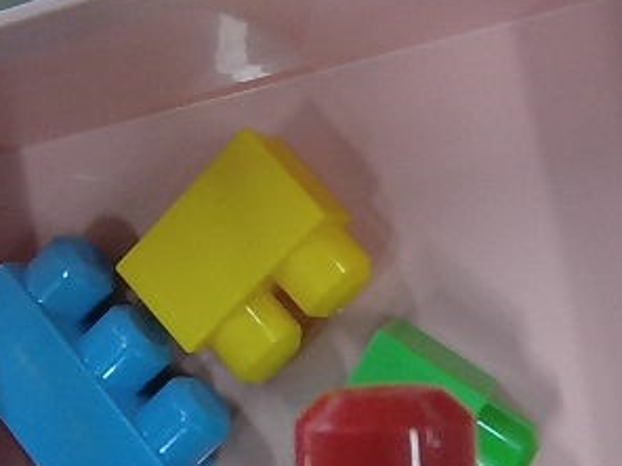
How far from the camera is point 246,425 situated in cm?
33.5

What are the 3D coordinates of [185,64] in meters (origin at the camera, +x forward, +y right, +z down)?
(0.298, -0.037, -0.050)

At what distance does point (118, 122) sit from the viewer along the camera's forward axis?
0.349 meters

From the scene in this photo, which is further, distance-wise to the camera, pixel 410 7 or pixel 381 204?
pixel 381 204

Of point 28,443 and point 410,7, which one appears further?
point 28,443

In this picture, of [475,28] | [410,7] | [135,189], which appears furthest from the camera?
[135,189]

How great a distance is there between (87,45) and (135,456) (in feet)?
0.428

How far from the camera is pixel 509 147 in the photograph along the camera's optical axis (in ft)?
1.006

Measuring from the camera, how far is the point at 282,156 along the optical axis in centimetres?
30.8

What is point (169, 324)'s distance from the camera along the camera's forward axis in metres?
0.309

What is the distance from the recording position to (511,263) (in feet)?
1.006

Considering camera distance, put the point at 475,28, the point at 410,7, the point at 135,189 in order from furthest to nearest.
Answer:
the point at 135,189 > the point at 475,28 > the point at 410,7

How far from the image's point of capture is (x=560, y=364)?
30.2 centimetres

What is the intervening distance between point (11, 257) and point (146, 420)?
0.301ft

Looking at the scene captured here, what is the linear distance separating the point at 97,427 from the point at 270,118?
117 millimetres

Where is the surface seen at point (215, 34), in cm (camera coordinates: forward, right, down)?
(27.4, -2.6, -5.4)

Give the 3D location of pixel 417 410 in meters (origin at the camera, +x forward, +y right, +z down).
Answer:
(0.138, 0.015, 0.025)

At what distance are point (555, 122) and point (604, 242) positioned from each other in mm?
39

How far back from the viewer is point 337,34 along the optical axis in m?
0.290

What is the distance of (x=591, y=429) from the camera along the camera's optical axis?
299mm

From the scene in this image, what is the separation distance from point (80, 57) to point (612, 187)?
15.9cm

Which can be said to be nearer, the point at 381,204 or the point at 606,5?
the point at 606,5
